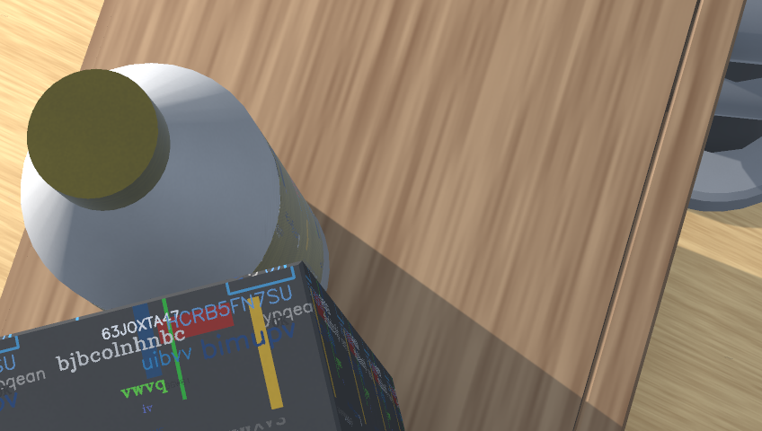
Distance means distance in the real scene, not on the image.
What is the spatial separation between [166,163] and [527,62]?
0.19 metres

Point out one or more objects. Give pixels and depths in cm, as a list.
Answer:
- bottle [157,187]: 42.3 cm

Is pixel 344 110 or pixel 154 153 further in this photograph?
pixel 344 110

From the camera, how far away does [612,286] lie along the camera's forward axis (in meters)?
0.56

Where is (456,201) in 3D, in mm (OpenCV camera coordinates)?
(24, -4, 571)

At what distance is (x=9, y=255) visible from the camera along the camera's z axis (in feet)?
3.57

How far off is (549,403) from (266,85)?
0.14m

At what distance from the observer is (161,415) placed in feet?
1.19

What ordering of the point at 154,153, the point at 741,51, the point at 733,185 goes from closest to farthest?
the point at 154,153, the point at 741,51, the point at 733,185

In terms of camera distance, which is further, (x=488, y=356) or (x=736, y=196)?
(x=736, y=196)

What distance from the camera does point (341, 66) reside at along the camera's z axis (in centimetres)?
58.4

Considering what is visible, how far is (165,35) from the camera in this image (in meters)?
0.59

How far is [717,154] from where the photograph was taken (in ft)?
3.35

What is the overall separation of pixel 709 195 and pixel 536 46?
0.46m

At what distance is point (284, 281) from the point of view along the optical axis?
365 mm

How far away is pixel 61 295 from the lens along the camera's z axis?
1.894ft

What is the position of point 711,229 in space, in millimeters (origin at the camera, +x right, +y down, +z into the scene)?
(191, 8, 1049)

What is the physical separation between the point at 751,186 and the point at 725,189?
15 millimetres
